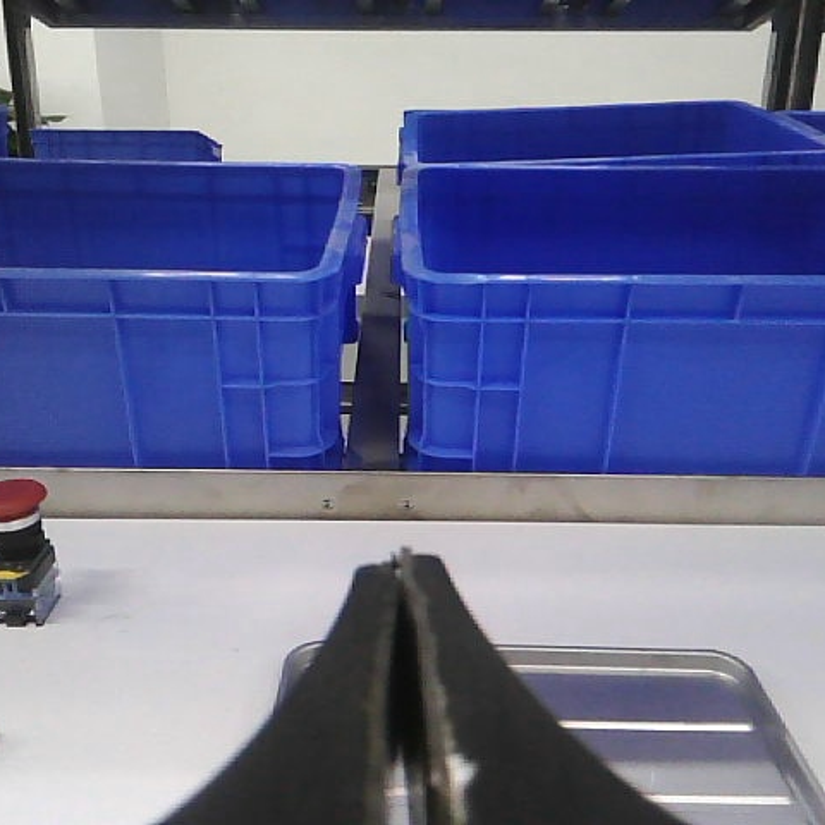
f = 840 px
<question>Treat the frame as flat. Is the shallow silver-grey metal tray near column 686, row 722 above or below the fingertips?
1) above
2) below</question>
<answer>2) below</answer>
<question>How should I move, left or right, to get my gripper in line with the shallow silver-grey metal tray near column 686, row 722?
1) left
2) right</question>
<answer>2) right</answer>
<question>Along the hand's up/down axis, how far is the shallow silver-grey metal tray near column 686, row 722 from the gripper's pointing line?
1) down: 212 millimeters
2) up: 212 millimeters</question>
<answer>1) down: 212 millimeters</answer>
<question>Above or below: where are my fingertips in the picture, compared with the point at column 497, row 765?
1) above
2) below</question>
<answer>1) above</answer>
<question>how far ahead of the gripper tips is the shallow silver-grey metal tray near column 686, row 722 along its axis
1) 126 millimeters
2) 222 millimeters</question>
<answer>2) 222 millimeters</answer>
